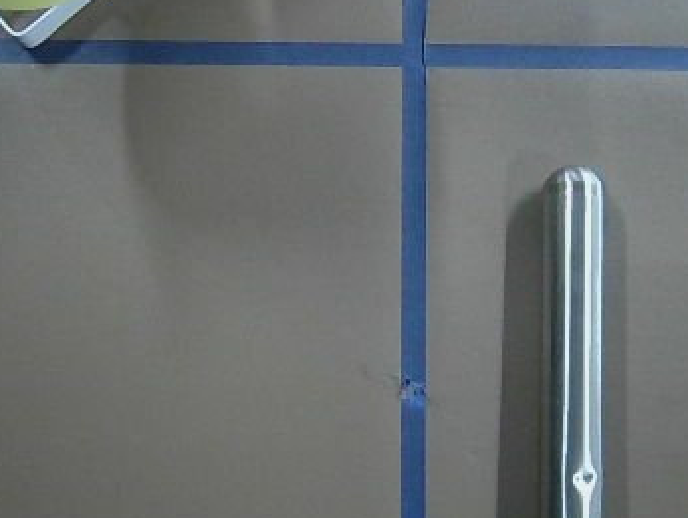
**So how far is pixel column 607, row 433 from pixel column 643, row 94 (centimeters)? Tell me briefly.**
About 13.6 cm apart.

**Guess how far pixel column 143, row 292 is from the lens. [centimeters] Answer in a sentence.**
That's 36.1 cm.

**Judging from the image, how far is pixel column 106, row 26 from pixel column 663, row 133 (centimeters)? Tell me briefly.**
About 22.7 cm apart.

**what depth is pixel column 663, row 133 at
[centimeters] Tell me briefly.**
Roughly 37.2 cm.

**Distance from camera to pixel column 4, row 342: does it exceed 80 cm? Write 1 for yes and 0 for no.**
0

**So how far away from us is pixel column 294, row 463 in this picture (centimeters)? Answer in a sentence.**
The depth is 35.6 cm.

